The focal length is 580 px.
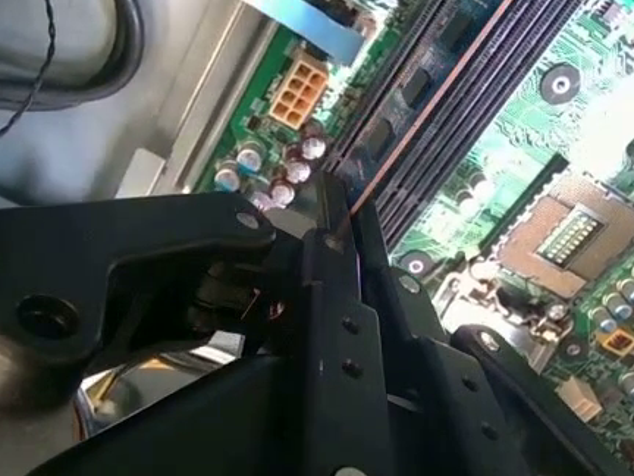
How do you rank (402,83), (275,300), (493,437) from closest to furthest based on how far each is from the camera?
(493,437) → (275,300) → (402,83)

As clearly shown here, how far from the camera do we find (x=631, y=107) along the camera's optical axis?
0.576 feet

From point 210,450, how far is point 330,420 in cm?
1.5

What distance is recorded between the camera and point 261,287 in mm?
110

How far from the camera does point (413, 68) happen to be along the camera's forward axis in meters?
0.165

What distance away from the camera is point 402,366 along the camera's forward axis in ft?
0.333

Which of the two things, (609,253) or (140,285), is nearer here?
(140,285)

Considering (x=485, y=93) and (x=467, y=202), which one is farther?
(x=467, y=202)

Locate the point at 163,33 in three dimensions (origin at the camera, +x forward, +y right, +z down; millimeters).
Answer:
(179, -48, -64)

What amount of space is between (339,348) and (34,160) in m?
0.159

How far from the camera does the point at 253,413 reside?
0.254 ft

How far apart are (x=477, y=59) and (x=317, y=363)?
117 millimetres

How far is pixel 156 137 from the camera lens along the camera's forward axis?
196 millimetres

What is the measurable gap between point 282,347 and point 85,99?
124 millimetres

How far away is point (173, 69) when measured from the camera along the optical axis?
185 mm

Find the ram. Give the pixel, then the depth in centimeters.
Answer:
(364, 178), 15.5 centimeters

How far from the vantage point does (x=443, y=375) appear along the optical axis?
0.300ft

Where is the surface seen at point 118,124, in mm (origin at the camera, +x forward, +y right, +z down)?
(194, -67, -38)
